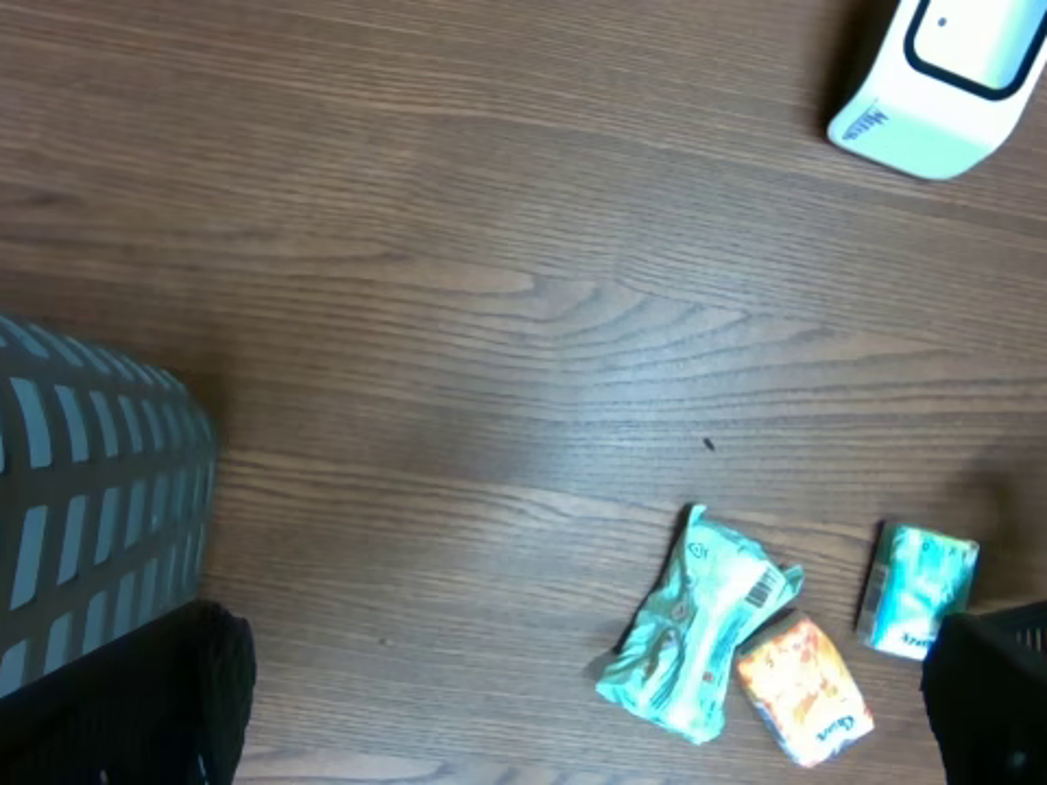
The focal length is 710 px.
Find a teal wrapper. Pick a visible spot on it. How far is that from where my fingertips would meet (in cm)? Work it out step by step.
Where the fingertips would meet: at (576, 645), depth ≈ 9.5 cm
Teal wrapper: at (725, 587), depth ≈ 39.6 cm
Forward = object depth - fingertip depth = 39.6 - 9.5 = 30.1 cm
Right of the fingertips ≈ 8.0 cm
Down from the fingertips ≈ 7.4 cm
Distance = sqrt(forward^2 + right^2 + down^2) = sqrt(30.1^2 + 8.0^2 + 7.4^2) = 32.0 cm
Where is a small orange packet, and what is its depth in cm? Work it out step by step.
Pixel: (792, 674)
Opposite edges: (763, 715), (842, 664)
Size in the image = sqrt((842 - 763)^2 + (715 - 664)^2) = 94 px
True size ≈ 5.4 cm
Depth = focal length * true size / size in the image = 710 * 5.4 / 94 = 40.8 cm
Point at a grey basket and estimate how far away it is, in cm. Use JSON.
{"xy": [46, 526], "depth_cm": 19.2}
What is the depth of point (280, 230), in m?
0.393
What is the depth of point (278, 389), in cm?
39.2
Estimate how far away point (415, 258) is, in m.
0.403
